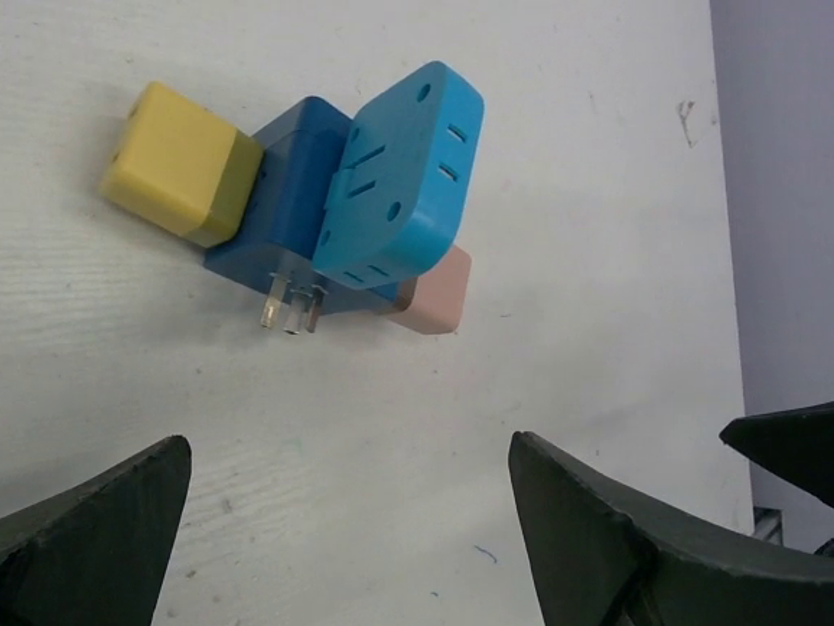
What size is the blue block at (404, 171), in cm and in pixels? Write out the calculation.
True size ~ 6.8 cm
Edges: (373, 286), (434, 62)
Size in pixels = sqrt((434 - 373)**2 + (286 - 62)**2) = 232 px
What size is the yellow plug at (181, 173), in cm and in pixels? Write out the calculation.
True size ~ 4.4 cm
Edges: (156, 224), (213, 114)
Size in pixels = sqrt((213 - 156)**2 + (224 - 114)**2) = 124 px
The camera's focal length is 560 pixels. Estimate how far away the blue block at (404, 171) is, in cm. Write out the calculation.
Depth = focal length * true size / size in pixels = 560 * 6.8 / 232 = 16.4 cm
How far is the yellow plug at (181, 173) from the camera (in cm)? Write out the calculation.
Depth = focal length * true size / size in pixels = 560 * 4.4 / 124 = 19.9 cm
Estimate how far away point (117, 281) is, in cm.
20.8
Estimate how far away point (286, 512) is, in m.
0.249
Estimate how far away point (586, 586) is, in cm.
9.7
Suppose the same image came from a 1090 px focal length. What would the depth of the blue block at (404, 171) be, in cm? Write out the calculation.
Depth = focal length * true size / size in pixels = 1090 * 6.8 / 232 = 31.9 cm
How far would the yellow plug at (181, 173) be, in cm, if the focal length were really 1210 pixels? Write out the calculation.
Depth = focal length * true size / size in pixels = 1210 * 4.4 / 124 = 42.9 cm
